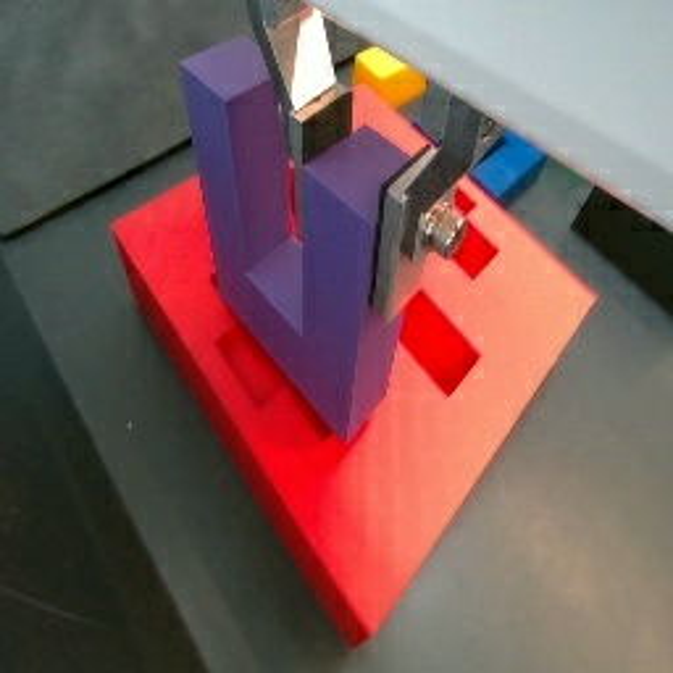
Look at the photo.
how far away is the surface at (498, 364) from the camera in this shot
0.245 metres
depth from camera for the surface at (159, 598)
0.199 metres
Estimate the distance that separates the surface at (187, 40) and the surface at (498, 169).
0.290 metres
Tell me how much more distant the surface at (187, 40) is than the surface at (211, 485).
0.118 metres
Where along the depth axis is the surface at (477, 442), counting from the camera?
0.220 metres
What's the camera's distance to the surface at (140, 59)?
0.342 metres
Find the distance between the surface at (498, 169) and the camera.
0.367 metres
